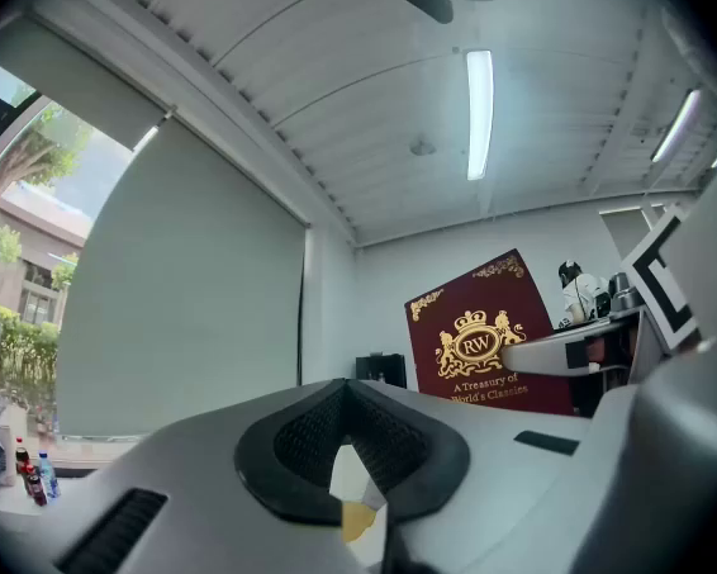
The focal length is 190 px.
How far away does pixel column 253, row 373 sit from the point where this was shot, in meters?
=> 1.23
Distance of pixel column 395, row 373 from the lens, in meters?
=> 2.03
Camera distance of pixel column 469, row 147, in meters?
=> 1.24
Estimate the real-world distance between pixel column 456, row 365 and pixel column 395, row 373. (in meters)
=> 2.09
